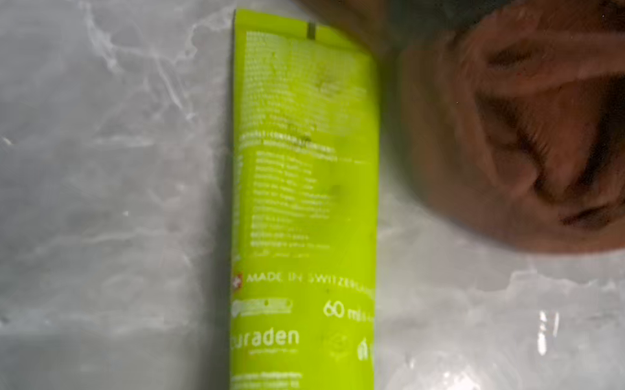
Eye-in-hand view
estimated depth of the brown cloth @ (568, 130) (cm): 13.1
the point at (38, 136) distance from viewpoint (cm): 11.2
the brown cloth @ (568, 130) to the point at (579, 178) straight line (cm): 1.4
the point at (579, 178) vs the point at (206, 290) closest: point at (206, 290)
sensor-to-point at (0, 38) distance (cm): 11.9
